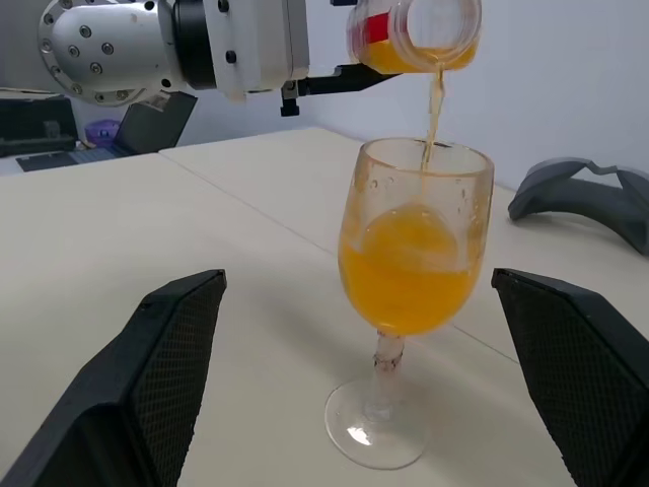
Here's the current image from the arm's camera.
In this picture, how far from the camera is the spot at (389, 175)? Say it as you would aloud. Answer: Seventeen centimetres.
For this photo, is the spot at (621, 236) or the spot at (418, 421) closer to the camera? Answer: The spot at (418, 421).
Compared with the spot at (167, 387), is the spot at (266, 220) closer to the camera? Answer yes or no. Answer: No.
